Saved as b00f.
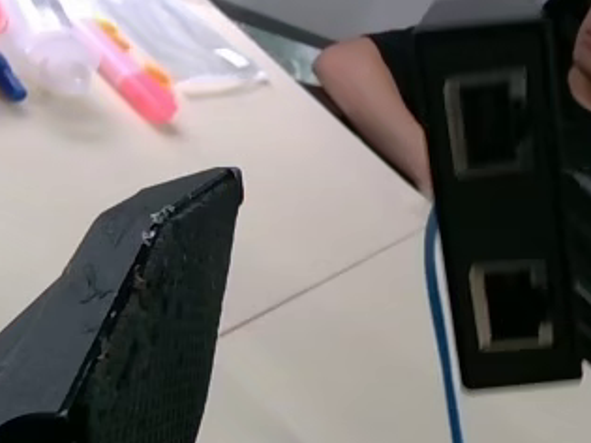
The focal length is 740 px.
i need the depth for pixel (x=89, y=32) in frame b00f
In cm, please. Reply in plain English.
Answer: The distance from the camera to pixel (x=89, y=32) in frame b00f comes out to 52.4 cm.
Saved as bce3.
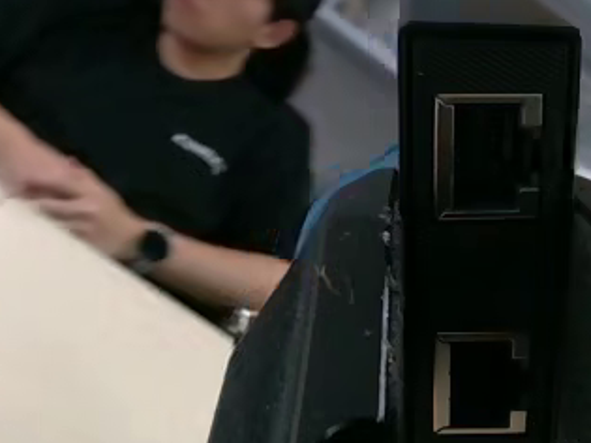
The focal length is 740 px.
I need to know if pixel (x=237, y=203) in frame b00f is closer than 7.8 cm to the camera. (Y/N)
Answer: N
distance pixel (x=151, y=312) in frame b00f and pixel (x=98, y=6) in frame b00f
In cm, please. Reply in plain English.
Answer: The straight-line distance between pixel (x=151, y=312) in frame b00f and pixel (x=98, y=6) in frame b00f is 54.3 cm.
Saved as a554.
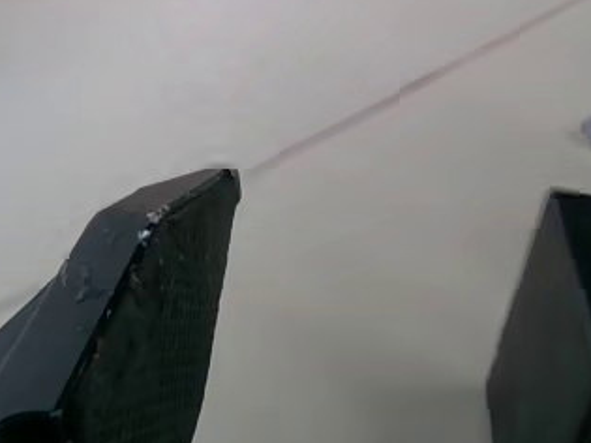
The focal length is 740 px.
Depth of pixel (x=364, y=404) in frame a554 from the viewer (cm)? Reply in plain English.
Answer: Looking through the camera, pixel (x=364, y=404) in frame a554 is about 16.9 cm away.
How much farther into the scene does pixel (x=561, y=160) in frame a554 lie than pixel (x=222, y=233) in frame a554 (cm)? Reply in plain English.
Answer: The camera's distance to pixel (x=561, y=160) in frame a554 is greater than its distance to pixel (x=222, y=233) in frame a554 by 15.5 cm.
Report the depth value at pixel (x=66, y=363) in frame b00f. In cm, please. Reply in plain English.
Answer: As far as I can tell, pixel (x=66, y=363) in frame b00f is 6.5 cm from the camera.
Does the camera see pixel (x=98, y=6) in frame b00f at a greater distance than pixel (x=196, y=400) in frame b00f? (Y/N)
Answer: Y
